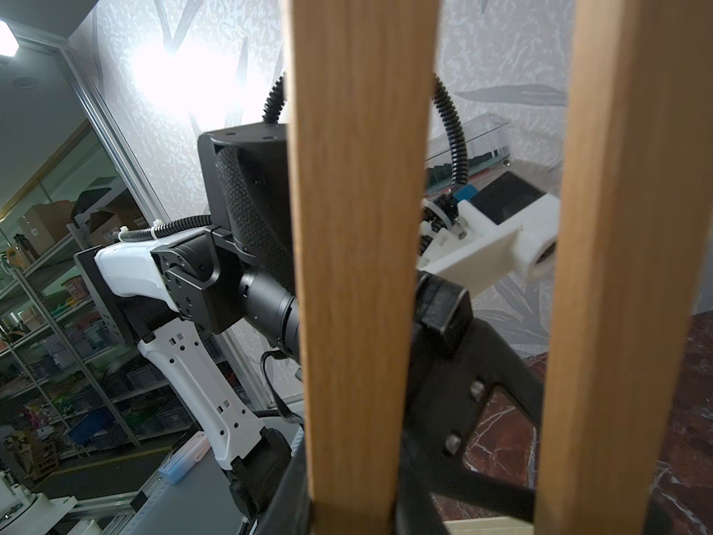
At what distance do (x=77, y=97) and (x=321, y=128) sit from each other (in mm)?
914

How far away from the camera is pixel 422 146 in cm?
3.9

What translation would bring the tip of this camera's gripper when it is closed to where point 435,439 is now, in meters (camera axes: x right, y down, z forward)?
(0.031, 0.008, 0.017)

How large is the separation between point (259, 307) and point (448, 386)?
117 millimetres

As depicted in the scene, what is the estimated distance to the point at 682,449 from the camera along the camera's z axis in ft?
1.069

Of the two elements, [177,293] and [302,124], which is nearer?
[302,124]

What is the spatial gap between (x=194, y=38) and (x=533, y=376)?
0.751 m

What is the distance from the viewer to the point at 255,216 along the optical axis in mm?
141

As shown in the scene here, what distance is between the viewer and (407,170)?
40 millimetres

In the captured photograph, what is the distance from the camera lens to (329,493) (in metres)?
0.062

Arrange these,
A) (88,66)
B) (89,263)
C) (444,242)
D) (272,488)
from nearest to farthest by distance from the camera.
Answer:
(444,242), (89,263), (272,488), (88,66)

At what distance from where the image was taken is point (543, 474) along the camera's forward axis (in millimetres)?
69

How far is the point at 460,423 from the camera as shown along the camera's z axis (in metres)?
0.116

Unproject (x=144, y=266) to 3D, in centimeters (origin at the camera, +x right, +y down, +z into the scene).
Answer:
(-18.2, 0.0, 25.3)

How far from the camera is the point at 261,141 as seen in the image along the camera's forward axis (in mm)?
130

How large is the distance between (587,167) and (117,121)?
0.898 m

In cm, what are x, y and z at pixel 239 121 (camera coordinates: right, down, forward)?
(-23.8, -27.7, 60.7)

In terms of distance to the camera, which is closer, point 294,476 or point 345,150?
point 345,150

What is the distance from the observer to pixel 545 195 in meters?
0.145

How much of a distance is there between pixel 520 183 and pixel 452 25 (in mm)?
463

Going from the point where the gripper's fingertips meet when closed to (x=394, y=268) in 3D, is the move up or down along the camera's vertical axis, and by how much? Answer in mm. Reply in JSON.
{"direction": "up", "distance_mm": 51}

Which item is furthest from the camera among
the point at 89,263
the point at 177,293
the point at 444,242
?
the point at 89,263

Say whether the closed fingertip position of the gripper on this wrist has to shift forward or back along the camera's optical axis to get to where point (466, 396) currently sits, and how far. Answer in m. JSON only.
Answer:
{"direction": "forward", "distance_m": 0.023}

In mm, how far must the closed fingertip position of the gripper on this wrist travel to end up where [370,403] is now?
51

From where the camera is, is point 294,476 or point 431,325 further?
point 431,325

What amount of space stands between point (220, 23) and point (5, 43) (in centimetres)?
37.5

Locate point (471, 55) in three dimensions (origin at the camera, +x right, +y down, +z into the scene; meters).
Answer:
(0.184, -0.316, 0.489)
